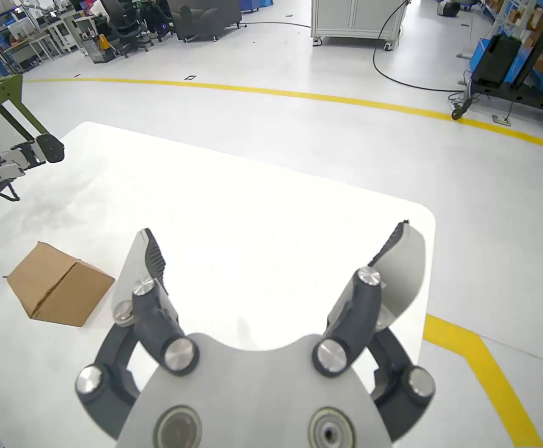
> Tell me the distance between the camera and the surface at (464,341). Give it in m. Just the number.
0.640
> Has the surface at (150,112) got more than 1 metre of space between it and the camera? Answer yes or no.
yes
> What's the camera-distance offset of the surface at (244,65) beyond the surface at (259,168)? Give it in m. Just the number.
1.908
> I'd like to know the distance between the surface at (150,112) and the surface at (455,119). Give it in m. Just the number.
2.538
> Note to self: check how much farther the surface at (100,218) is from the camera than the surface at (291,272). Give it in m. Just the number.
0.112
